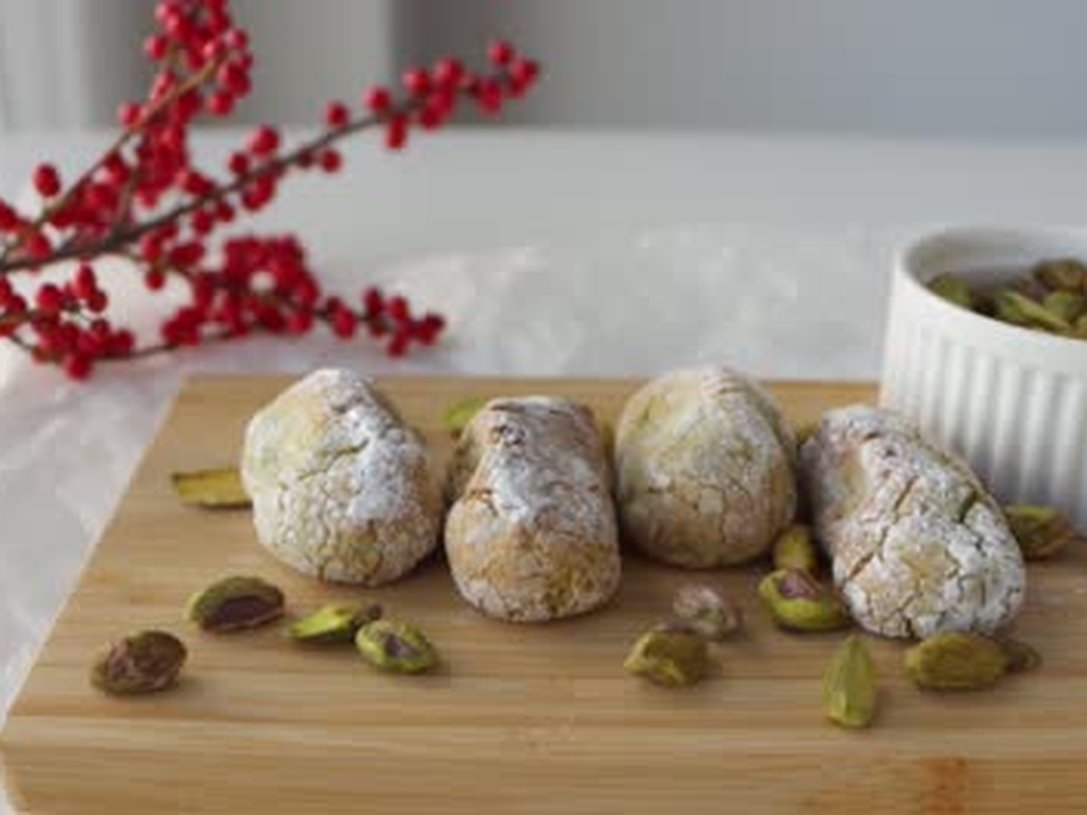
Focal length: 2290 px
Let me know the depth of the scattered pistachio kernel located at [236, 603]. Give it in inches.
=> 14.6 inches
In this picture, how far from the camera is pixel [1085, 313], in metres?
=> 0.421 metres
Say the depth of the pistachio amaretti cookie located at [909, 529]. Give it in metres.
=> 0.367 metres
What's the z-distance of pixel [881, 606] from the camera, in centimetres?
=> 36.5 centimetres
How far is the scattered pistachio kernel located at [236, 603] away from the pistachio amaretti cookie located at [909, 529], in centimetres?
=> 10.9 centimetres
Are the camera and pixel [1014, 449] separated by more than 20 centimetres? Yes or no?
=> yes
